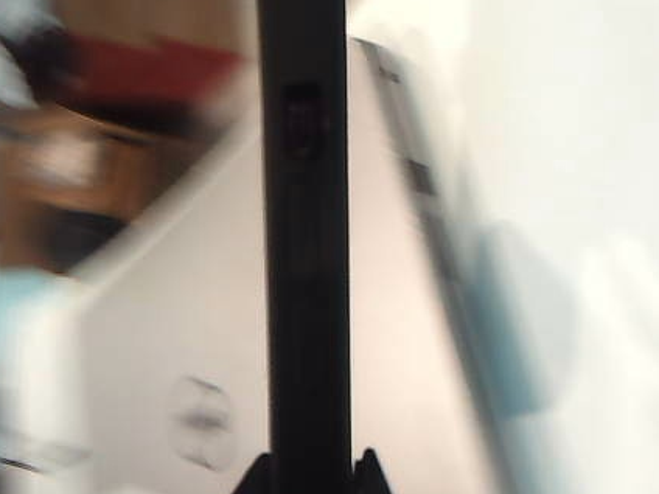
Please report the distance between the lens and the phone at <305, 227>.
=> about 8.5 centimeters
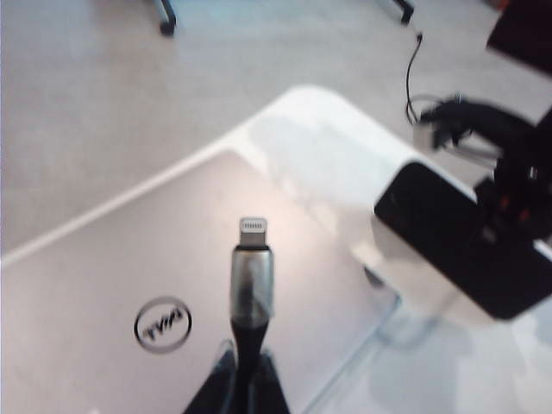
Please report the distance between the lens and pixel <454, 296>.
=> about 36.9 centimeters
